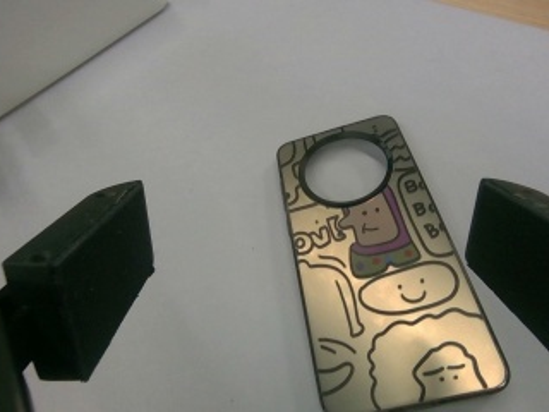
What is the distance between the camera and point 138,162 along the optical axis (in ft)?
0.969

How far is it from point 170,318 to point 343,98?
0.615ft

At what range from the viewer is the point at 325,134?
0.795ft

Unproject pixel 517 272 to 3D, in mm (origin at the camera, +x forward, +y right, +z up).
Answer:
(83, 55, -15)

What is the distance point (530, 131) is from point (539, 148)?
0.013 metres

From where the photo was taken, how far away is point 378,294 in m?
0.176

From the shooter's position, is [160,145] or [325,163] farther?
[160,145]

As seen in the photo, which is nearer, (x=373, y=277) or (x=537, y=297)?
(x=537, y=297)

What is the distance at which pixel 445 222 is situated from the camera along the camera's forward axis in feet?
0.647

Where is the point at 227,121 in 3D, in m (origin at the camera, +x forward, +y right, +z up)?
(0.292, -0.037, 0.066)

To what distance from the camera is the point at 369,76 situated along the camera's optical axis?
27.5 centimetres

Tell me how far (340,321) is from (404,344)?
0.029 meters

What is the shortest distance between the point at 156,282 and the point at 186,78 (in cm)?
19.8

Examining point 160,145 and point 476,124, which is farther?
point 160,145

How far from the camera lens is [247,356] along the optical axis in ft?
0.615

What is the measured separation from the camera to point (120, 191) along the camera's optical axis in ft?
0.294

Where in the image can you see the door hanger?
(386, 275)

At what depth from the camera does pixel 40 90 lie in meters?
0.393
